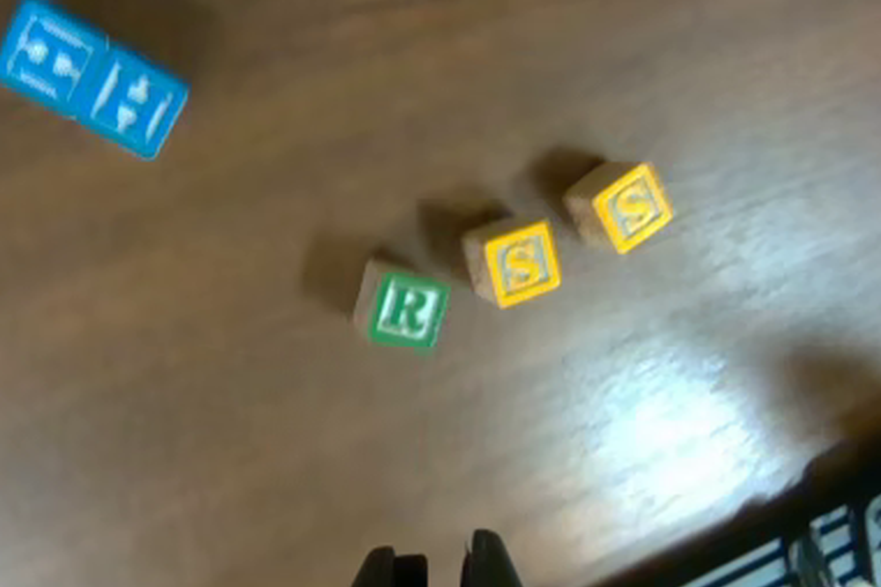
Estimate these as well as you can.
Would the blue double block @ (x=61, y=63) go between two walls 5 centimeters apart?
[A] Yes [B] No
A
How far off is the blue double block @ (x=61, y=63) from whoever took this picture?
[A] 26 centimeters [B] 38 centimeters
A
